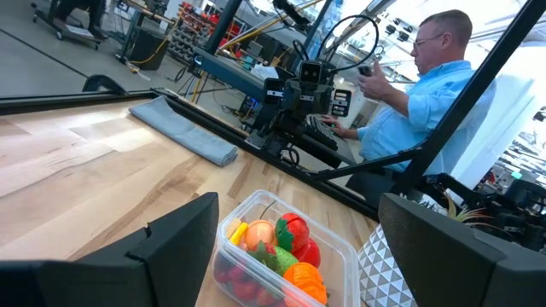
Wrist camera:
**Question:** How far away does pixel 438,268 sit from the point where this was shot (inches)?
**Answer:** The camera is 2.9 in from pixel 438,268.

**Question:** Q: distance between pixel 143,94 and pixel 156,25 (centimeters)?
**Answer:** ~340.8 cm

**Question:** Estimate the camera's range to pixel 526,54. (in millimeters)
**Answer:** It's roughly 3360 mm from the lens.

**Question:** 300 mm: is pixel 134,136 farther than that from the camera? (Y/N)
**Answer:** Y

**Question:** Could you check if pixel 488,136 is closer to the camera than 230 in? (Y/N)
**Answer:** Y

